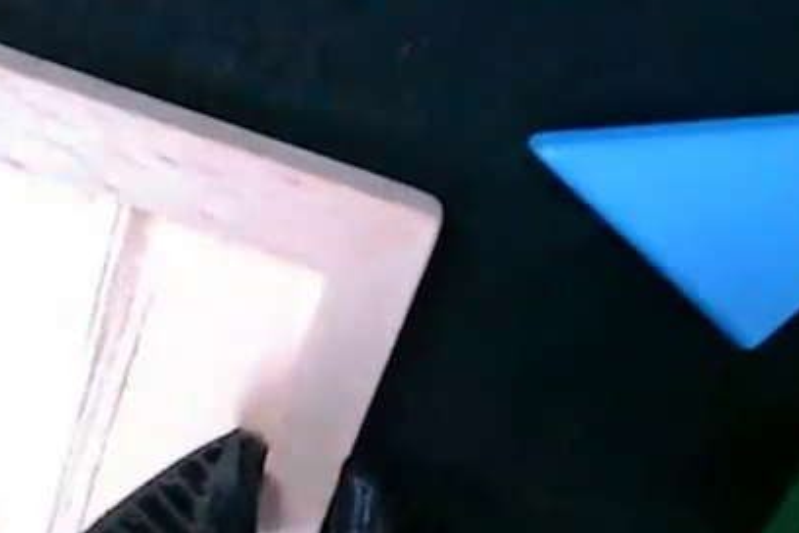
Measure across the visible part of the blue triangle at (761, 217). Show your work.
Real span ≈ 2.4 cm
Endpoints: (754, 116), (770, 333)
Span in pixels = √((770 - 754)² + (333 - 116)²) = 218 px
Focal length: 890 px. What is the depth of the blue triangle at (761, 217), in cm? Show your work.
Distance = focal length × real span / span in pixels = 890 × 2.4 / 218 = 9.8 cm
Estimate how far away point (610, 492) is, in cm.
11.9
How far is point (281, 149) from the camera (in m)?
0.101
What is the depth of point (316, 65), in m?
0.096
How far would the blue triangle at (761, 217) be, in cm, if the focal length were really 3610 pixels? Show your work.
Distance = focal length × real span / span in pixels = 3610 × 2.4 / 218 = 39.7 cm
